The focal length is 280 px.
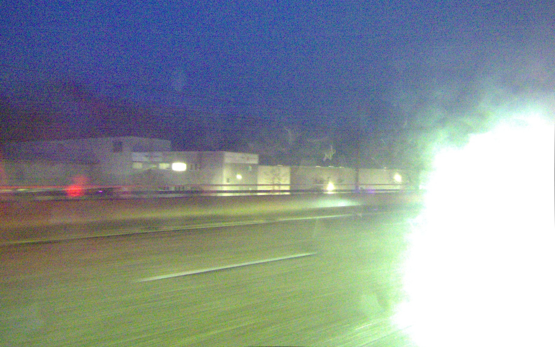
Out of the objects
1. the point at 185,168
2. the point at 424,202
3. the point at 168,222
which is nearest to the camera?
the point at 168,222

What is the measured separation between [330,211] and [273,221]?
100 inches

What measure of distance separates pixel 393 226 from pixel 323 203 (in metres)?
2.68

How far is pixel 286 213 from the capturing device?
30.4 ft

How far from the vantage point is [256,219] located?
8.63 m

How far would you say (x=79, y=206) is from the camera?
653 centimetres

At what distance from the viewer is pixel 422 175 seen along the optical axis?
45484 mm

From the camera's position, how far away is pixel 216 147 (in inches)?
1771

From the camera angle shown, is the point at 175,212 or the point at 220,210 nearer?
the point at 175,212

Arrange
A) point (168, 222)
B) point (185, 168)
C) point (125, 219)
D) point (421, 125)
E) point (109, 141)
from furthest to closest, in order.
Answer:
point (109, 141)
point (185, 168)
point (421, 125)
point (168, 222)
point (125, 219)

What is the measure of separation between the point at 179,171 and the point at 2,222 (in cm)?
4508

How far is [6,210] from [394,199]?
12.4 m

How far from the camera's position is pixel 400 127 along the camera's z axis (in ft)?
94.6

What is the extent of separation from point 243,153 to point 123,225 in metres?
42.6

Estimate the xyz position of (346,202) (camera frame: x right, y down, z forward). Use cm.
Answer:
(253, 99, 1082)

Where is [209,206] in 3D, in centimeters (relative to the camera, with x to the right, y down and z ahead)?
(-199, 83, 805)

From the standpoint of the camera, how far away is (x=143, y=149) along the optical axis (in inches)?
2347

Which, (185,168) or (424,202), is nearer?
(424,202)

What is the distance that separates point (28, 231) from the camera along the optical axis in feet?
19.7

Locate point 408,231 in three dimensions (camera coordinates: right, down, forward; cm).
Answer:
(344, 144, 760)

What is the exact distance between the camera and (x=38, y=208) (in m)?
6.17

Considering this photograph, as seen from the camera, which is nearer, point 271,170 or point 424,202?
point 424,202

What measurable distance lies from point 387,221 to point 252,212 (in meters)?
4.35
